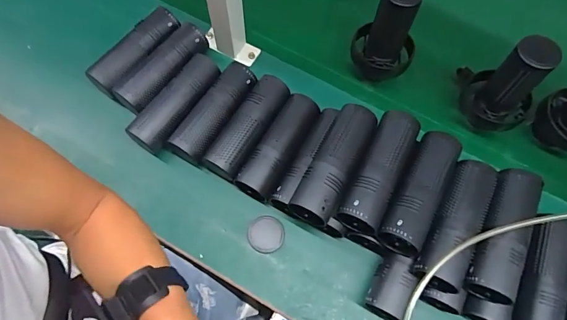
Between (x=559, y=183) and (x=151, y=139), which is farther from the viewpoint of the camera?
(x=559, y=183)

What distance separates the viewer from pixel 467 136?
0.610m

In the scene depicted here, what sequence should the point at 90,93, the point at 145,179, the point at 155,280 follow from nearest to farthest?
the point at 155,280 → the point at 145,179 → the point at 90,93

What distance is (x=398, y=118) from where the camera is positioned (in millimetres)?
495

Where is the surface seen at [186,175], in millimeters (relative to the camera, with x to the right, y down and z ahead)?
(-148, 23, 567)

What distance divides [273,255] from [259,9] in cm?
50.2

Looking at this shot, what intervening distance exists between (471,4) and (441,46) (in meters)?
0.858

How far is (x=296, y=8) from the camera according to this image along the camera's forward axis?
765 millimetres

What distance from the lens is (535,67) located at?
0.478 meters

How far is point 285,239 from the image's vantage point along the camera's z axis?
531 mm

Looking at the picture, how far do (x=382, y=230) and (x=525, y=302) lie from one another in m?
0.206

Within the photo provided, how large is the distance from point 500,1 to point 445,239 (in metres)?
1.264

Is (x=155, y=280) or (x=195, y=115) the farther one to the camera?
(x=195, y=115)

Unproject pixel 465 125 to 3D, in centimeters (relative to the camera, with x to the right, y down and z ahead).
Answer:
(29.6, -5.6, 60.9)

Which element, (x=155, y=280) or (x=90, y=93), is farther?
(x=90, y=93)

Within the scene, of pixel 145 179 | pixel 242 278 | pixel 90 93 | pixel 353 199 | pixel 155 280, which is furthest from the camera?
pixel 90 93

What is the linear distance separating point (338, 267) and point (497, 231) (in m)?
0.204

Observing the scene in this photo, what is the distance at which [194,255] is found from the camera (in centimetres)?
51.9

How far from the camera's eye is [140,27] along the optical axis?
602mm

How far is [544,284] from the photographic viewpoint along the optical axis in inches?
18.43

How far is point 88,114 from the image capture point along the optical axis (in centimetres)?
62.2

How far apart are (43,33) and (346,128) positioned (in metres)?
0.579

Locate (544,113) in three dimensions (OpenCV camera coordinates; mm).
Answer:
(416, -74, 596)
